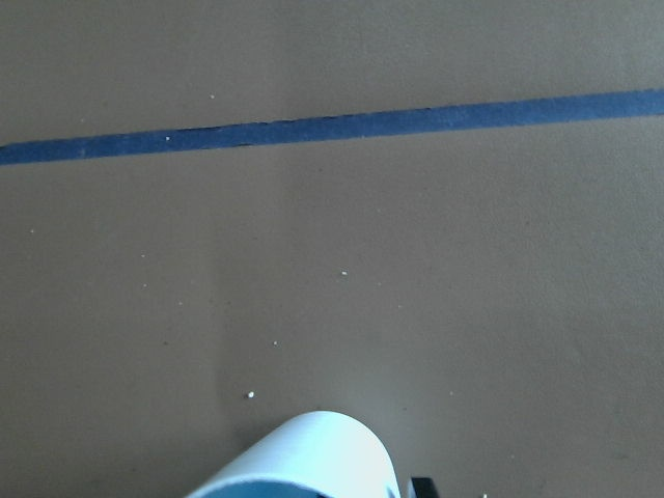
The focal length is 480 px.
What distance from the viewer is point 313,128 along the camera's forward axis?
0.205m

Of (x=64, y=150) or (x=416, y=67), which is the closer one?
(x=416, y=67)

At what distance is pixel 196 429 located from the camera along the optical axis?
0.213 meters

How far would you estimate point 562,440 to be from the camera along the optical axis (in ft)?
0.633

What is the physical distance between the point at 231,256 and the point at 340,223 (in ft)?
0.165

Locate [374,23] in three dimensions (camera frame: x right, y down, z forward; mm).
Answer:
(17, -94, 201)

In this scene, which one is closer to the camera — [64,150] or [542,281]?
[542,281]

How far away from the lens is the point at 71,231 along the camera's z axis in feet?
0.723

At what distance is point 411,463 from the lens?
7.90 inches

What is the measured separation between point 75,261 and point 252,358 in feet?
0.308

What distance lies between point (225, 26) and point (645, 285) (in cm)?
20.5

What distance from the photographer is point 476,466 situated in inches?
7.77

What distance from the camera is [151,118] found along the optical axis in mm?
214

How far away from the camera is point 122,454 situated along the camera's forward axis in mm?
218

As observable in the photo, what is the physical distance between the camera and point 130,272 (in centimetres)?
21.7

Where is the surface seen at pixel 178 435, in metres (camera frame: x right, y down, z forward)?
(-0.069, 0.084, 0.214)

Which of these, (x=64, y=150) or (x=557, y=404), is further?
(x=64, y=150)

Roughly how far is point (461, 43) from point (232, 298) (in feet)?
0.473

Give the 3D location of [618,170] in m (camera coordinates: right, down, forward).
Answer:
(0.113, -0.030, 0.189)

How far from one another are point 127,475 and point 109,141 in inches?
5.98
